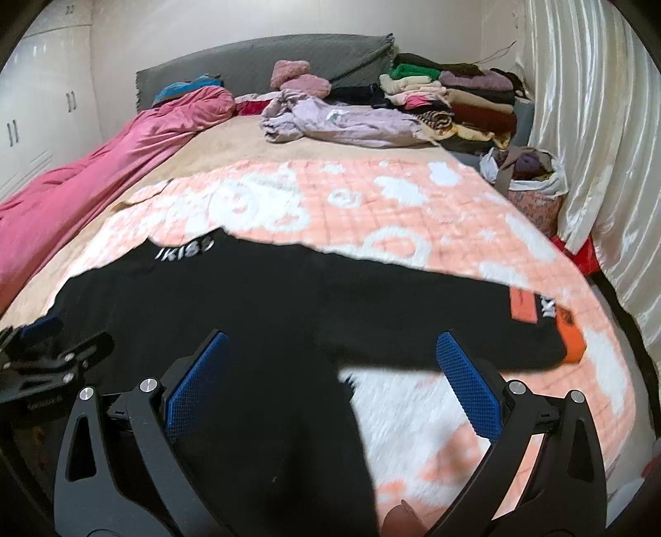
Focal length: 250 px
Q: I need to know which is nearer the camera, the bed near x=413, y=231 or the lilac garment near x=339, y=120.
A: the bed
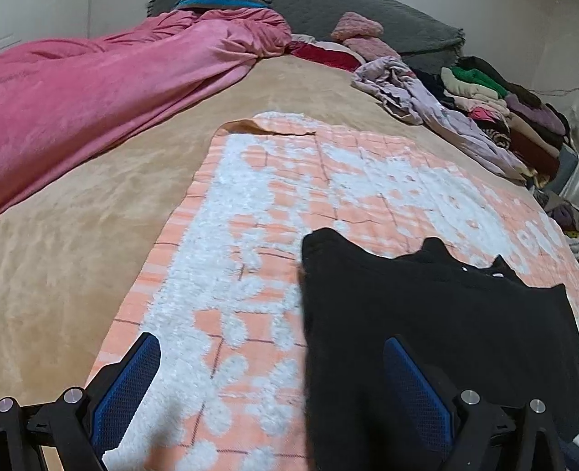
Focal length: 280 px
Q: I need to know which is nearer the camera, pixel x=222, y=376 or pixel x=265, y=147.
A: pixel x=222, y=376
